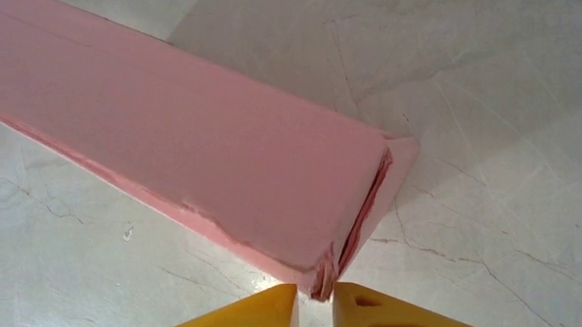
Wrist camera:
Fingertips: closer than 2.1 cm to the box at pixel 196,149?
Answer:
no
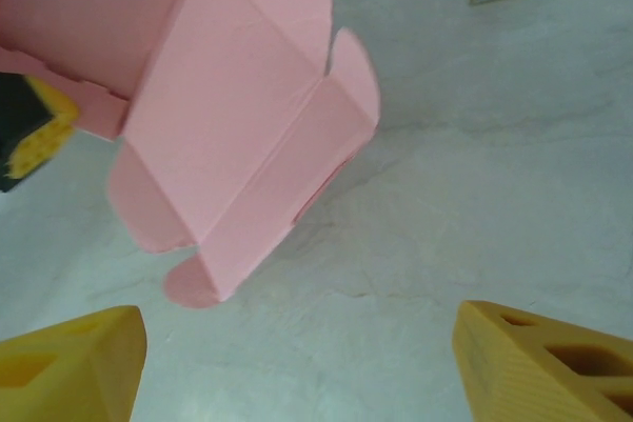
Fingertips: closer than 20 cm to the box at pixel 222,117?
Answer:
yes
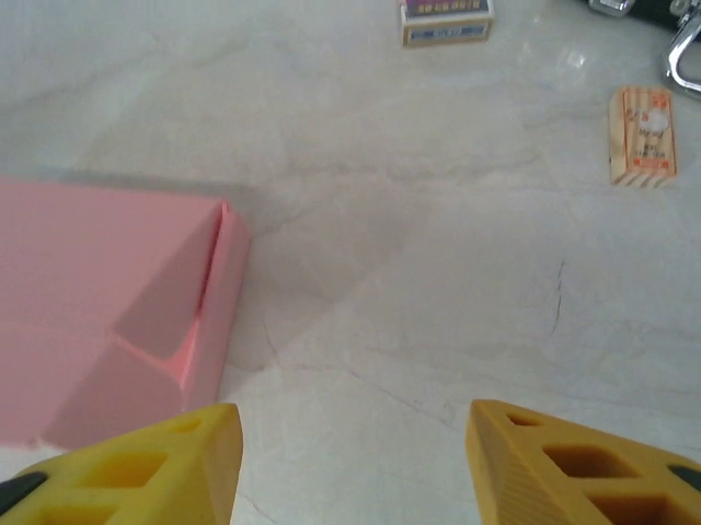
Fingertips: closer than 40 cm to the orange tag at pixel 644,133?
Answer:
yes
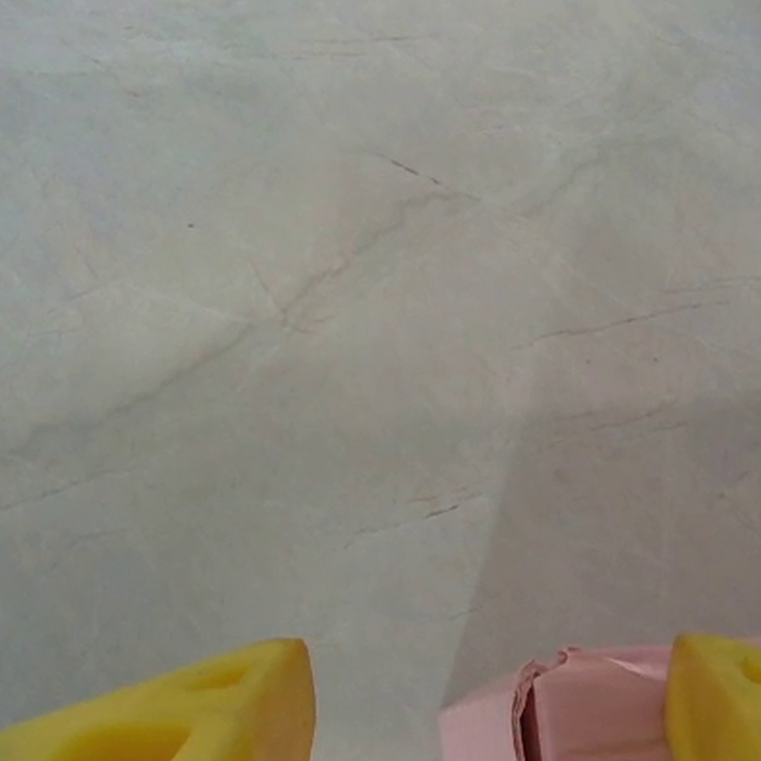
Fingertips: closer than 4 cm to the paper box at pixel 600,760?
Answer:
yes
